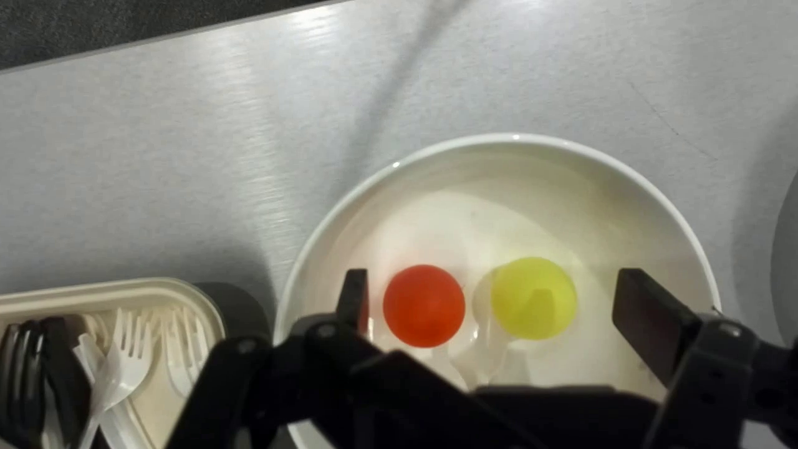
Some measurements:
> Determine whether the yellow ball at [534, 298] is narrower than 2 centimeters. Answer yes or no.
no
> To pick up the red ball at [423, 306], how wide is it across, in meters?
0.039 meters
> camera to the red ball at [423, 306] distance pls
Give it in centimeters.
21.2 centimeters
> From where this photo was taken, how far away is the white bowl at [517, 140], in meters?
0.165 meters
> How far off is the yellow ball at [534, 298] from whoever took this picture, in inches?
8.4 inches
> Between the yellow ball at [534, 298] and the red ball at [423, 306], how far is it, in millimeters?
52 millimeters
